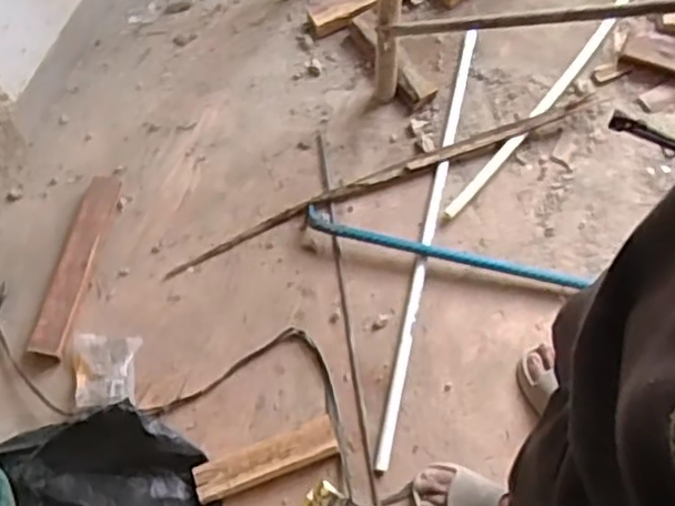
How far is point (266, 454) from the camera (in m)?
1.218
